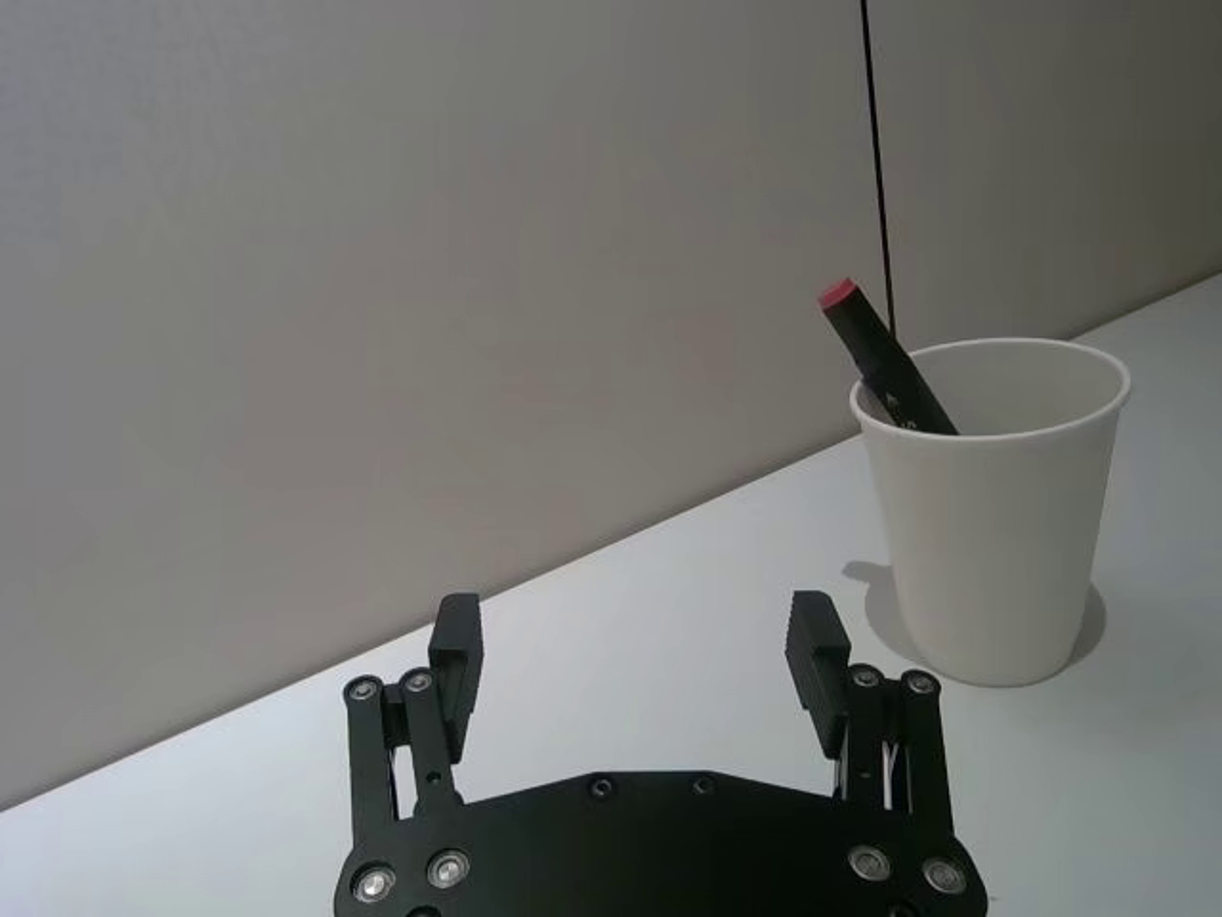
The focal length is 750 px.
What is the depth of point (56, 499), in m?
0.33
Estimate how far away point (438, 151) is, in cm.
34.4
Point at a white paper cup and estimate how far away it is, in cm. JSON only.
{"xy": [990, 507], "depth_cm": 23.9}
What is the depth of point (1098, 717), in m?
0.26
